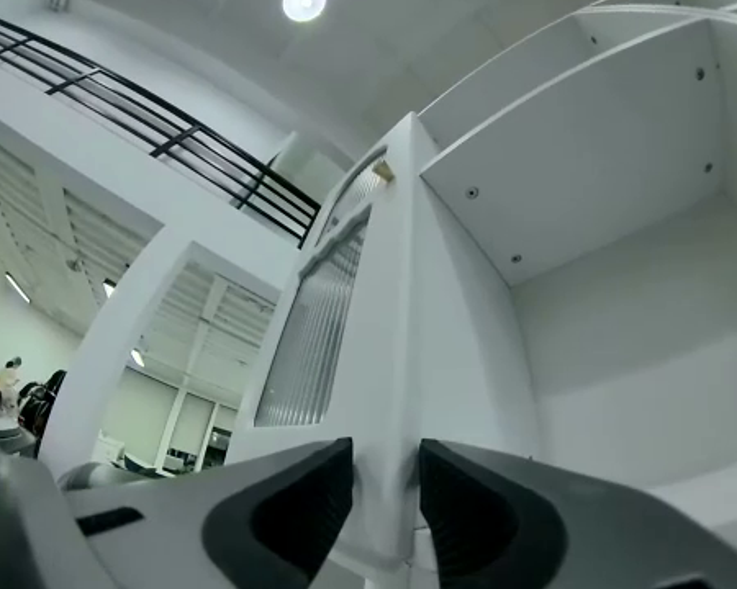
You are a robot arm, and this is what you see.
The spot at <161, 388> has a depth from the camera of 4.84 metres.
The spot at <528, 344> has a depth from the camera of 0.30 metres.
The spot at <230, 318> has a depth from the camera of 2.52 metres.
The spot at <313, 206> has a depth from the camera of 2.76 metres.
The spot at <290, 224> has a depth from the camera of 2.54 metres.
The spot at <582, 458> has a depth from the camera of 0.17 metres.
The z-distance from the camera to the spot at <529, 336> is 0.30 metres.
